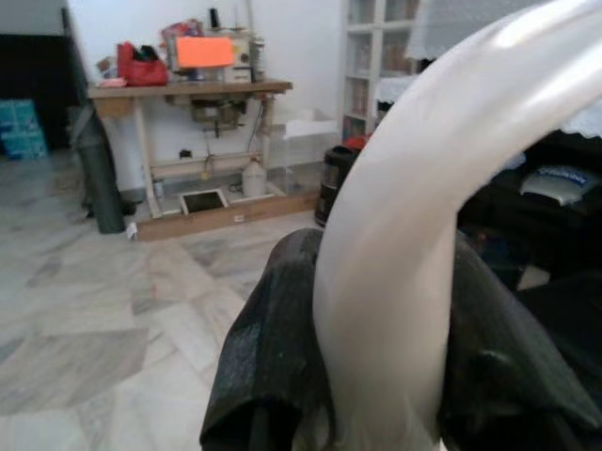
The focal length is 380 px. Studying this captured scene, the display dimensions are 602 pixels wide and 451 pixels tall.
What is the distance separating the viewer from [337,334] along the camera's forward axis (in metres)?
0.061

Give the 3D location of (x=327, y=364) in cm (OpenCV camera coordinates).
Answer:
(0.4, 2.3, 6.1)

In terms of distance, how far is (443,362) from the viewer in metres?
0.061

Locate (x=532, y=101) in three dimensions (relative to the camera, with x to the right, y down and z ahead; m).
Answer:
(0.040, -0.020, 0.065)

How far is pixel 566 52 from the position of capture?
0.063 metres

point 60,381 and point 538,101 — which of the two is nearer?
point 538,101

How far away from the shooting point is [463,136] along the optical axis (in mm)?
67

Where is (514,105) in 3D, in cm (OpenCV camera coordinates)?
(3.7, -2.0, 6.6)

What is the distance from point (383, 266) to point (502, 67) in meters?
0.040

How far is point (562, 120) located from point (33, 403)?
128.9cm

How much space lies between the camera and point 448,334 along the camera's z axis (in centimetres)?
6.2

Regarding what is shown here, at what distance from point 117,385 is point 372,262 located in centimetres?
118.8

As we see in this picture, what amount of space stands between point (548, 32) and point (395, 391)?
0.209ft

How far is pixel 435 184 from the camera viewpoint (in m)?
0.069

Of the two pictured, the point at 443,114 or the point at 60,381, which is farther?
the point at 60,381

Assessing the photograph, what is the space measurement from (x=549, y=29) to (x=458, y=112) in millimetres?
19

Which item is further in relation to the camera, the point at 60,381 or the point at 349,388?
the point at 60,381

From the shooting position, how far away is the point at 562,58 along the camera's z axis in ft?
0.206

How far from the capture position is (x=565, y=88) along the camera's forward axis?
64 millimetres

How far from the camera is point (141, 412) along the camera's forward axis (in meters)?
0.972
